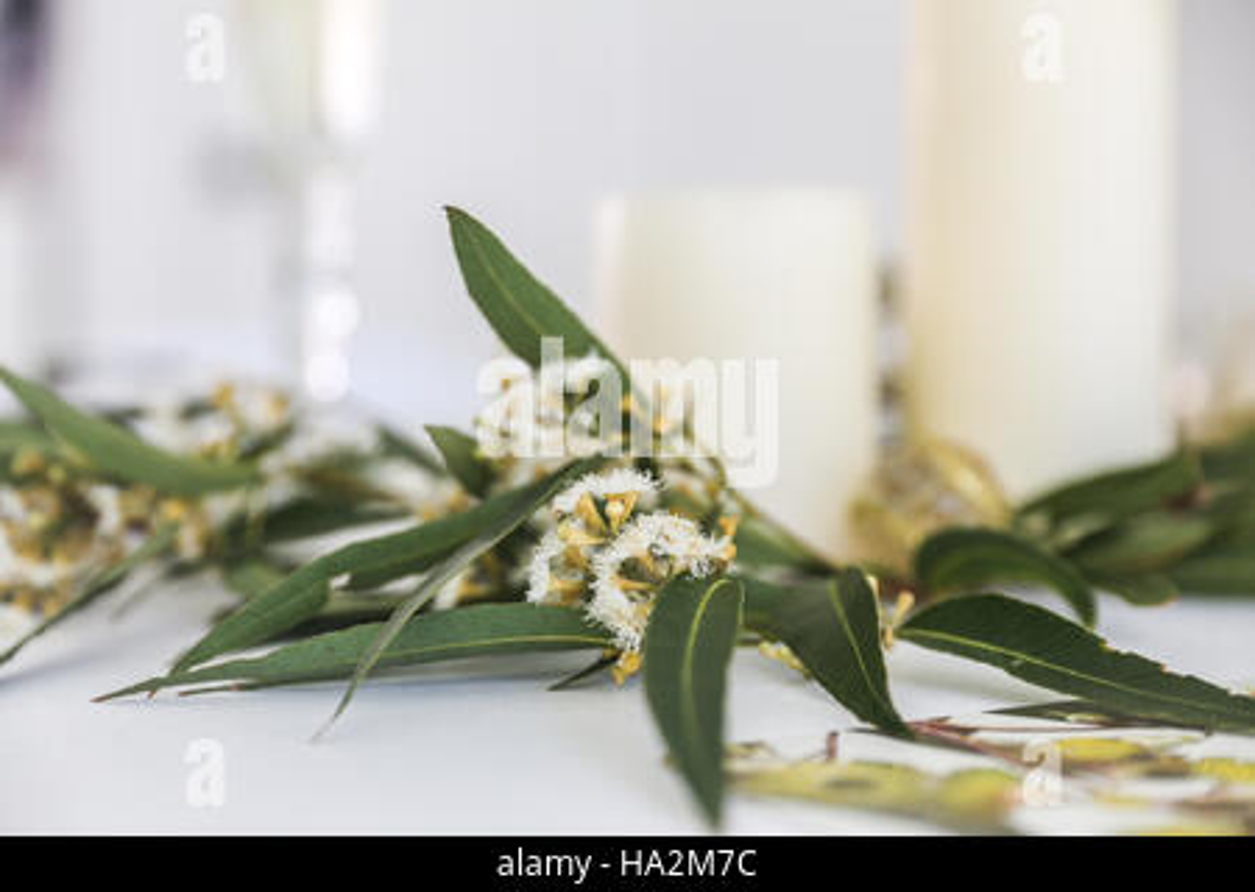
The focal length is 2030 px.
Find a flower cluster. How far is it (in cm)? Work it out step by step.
Pixel: (620, 553)
Endpoints: (531, 567), (732, 533)
Size in the image = √((732 - 531)² + (567 - 533)²) = 204 px
True size ≈ 3.8 cm
Distance = focal length × true size / size in the image = 2030 × 3.8 / 204 = 37.8 cm
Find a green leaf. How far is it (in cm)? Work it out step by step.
Pixel: (400, 650)
Endpoints: (104, 695), (606, 634)
Size in the image = √((606 - 104)² + (695 - 634)²) = 506 px
True size ≈ 9.4 cm
Distance = focal length × true size / size in the image = 2030 × 9.4 / 506 = 37.7 cm
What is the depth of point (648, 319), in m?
0.561
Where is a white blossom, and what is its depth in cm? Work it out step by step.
Pixel: (606, 489)
Endpoints: (553, 503), (656, 480)
Size in the image = √((656 - 553)² + (503 - 480)²) = 106 px
True size ≈ 2.0 cm
Distance = focal length × true size / size in the image = 2030 × 2.0 / 106 = 38.3 cm
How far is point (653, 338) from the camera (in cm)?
56.0
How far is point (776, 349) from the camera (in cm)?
55.8
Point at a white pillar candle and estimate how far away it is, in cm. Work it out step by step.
Pixel: (759, 316)
Endpoints: (670, 196), (865, 475)
Size in the image = √((865 - 670)² + (475 - 196)²) = 340 px
True size ≈ 9.4 cm
Distance = focal length × true size / size in the image = 2030 × 9.4 / 340 = 56.1 cm
